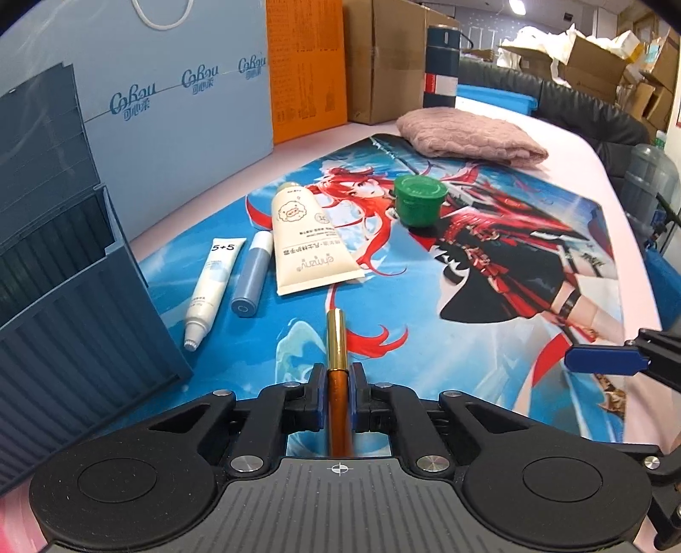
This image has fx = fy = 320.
The point at (433, 104) is further than the orange-and-gold pen at (337, 352) by how much in centimeters? Number only.
35.9
Next: the point at (343, 122) or the blue bin at (85, 323), which is closer to the camera?
blue bin at (85, 323)
in the picture how much farther away the point at (96, 369) is than the point at (469, 424)
I need it in centimeters. Number only.
4.9
